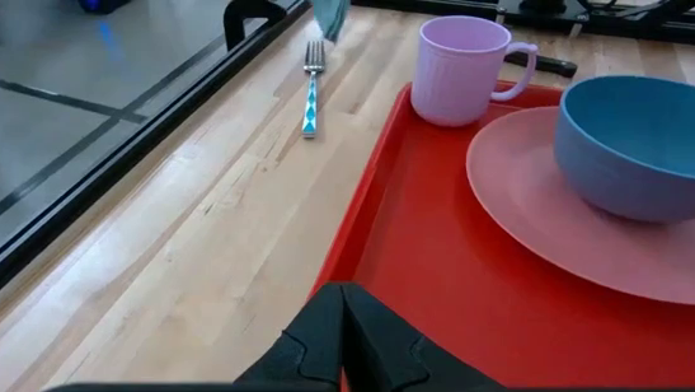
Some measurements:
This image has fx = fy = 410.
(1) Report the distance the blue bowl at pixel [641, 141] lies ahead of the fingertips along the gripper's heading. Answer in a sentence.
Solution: To be level with the blue bowl, the gripper must still advance 313 mm.
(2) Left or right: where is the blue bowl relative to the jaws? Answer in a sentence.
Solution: Aligning the TCP with the blue bowl requires a shift to the right.
